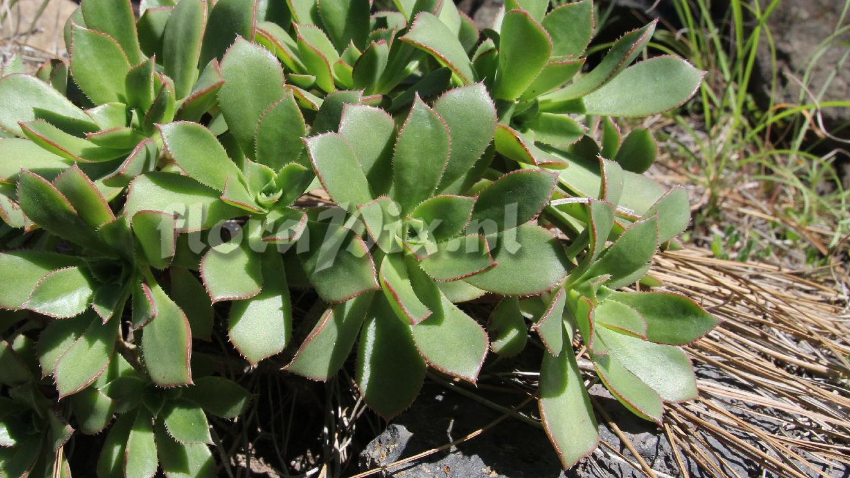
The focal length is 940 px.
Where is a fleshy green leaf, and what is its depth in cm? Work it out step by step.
Position in the image: (247, 91)
Edge pixels: (242, 153), (252, 44)
Apparent span = √((252 − 242)² + (153 − 44)²) = 109 px
Actual span ≈ 4.2 cm
Distance from the camera = focal length × actual span / apparent span = 940 × 4.2 / 109 = 36.2 cm
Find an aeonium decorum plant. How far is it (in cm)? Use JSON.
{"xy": [286, 223], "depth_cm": 34.2}
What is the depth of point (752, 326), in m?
0.469
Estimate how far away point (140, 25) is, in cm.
40.5
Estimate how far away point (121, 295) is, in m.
0.356
